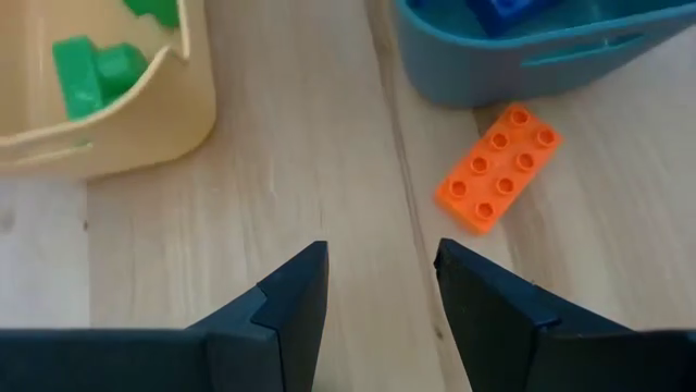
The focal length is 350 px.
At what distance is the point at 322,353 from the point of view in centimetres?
18.2

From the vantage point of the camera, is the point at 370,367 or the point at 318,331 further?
the point at 370,367

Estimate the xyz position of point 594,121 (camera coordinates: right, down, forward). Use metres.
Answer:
(0.135, -0.043, 0.193)

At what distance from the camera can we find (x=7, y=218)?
0.21m

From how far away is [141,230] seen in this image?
203 millimetres

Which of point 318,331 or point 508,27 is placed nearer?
point 318,331

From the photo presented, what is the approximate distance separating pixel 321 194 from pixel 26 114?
191 millimetres

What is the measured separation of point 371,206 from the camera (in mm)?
195

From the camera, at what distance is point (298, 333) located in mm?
71

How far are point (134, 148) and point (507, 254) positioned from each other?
19.3 cm

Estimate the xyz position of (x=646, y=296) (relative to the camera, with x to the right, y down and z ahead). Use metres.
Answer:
(0.148, 0.049, 0.175)

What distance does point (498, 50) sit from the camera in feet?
0.42

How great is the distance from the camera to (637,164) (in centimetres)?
18.7

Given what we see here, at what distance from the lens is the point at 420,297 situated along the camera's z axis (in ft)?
0.60

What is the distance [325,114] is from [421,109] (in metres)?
0.06

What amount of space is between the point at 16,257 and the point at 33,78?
113 mm
